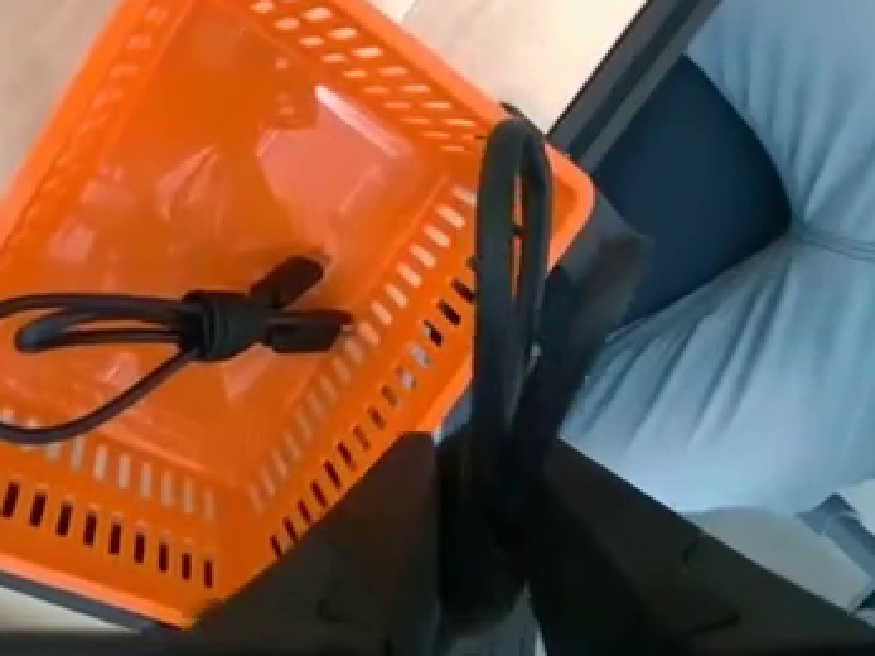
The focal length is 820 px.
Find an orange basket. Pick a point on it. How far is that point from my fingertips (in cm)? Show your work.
Where the fingertips would meet: pixel (486, 476), depth ≈ 11.0 cm
Orange basket: pixel (266, 132), depth ≈ 22.7 cm
Forward = object depth − fingertip depth = 22.7 − 11.0 = 11.7 cm
Right of the fingertips ≈ -5.0 cm
Down from the fingertips ≈ -7.5 cm
Straight-line distance = √(forward² + right² + down²) = √(11.7² + (-5.0)² + (-7.5)²) = 14.8 cm
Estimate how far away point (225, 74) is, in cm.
21.6
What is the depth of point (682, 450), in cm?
61.9
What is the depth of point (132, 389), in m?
0.220
